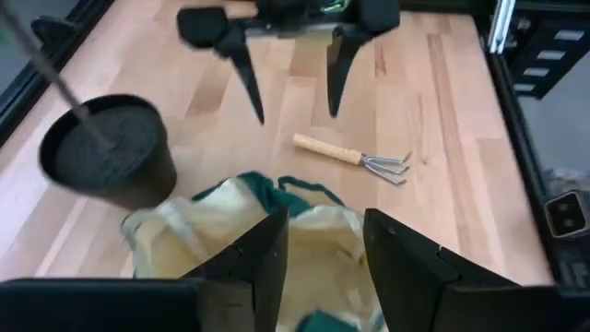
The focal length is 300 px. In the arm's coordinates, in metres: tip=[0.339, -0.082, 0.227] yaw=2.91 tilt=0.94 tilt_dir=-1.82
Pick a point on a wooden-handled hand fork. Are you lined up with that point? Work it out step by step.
Wooden-handled hand fork: pixel (373, 162)
Going straight down, the gripper lands at: (304, 312)
Error right in the image ≈ 0.094 m
Error up in the image ≈ 0.184 m
Image right, in the arm's axes = (cos(yaw), sin(yaw)) = (cos(2.91), sin(2.91)) = (-0.973, 0.230)
Image up, in the arm's axes = (-sin(yaw), cos(yaw)) = (-0.230, -0.973)
Move = error right × image right + error up × image up = 0.094 × (-0.973, 0.230) + 0.184 × (-0.230, -0.973) = (-0.134, -0.157) m
Target = tip + move = (0.339, -0.082) + (-0.134, -0.157) = (0.205, -0.239) m
Distance to move = √((-0.134)² + (-0.157)²) = 0.206 m
Lined up (within 0.02 m)? 0.206 ≥ 0.02, so no
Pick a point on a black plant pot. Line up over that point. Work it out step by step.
Black plant pot: pixel (125, 175)
Going straight down, the gripper lands at: (304, 312)
Error right in the image ≈ -0.177 m
Error up in the image ≈ 0.110 m
Image right, in the arm's axes = (cos(yaw), sin(yaw)) = (cos(2.91), sin(2.91)) = (-0.973, 0.230)
Image up, in the arm's axes = (-sin(yaw), cos(yaw)) = (-0.230, -0.973)
Move = error right × image right + error up × image up = -0.177 × (-0.973, 0.230) + 0.110 × (-0.230, -0.973) = (0.147, -0.148) m
Target = tip + move = (0.339, -0.082) + (0.147, -0.148) = (0.486, -0.230) m
Distance to move = √(0.147² + (-0.148)²) = 0.209 m
Lined up to begin with (within 0.02 m)? 0.209 ≥ 0.02, so no
